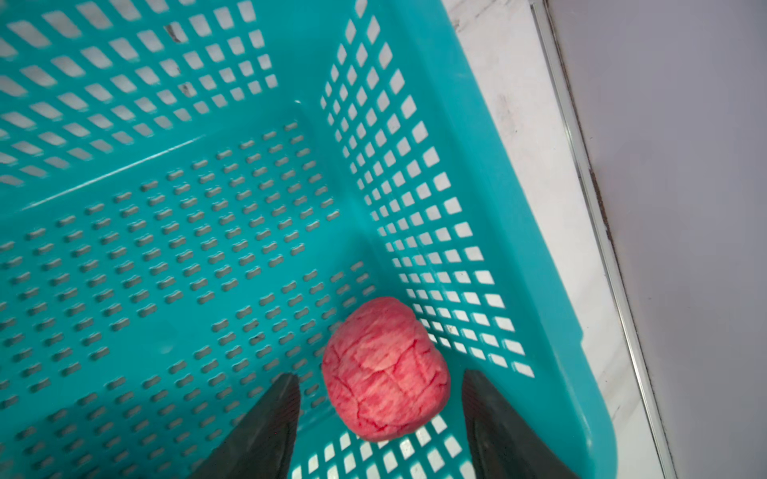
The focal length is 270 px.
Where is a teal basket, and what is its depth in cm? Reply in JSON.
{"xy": [456, 124], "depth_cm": 9.6}
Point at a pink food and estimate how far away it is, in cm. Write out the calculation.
Pixel: (386, 389)
Endpoints: (333, 405), (430, 340)
Span in pixels = sqrt((430 - 333)**2 + (405 - 340)**2) = 117 px
True span ~ 5.7 cm
Distance = focal length * true span / span in pixels = 270 * 5.7 / 117 = 13.2 cm
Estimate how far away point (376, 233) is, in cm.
18.0
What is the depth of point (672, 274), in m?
0.238
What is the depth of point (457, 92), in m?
0.096
